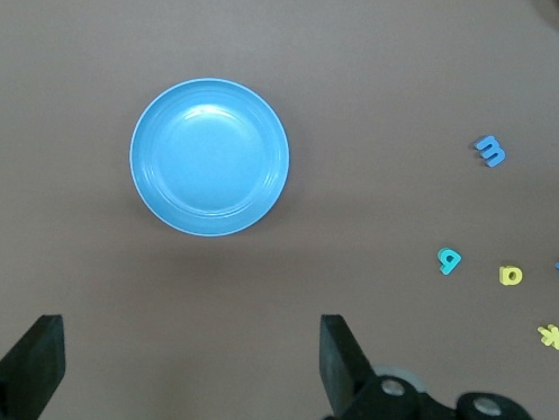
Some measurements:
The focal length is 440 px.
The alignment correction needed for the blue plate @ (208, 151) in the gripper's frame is 6mm to the left and 37mm up.
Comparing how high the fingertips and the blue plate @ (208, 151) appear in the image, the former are lower.
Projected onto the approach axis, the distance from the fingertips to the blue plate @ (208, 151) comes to 401mm.
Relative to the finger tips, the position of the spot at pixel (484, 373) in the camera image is lower.
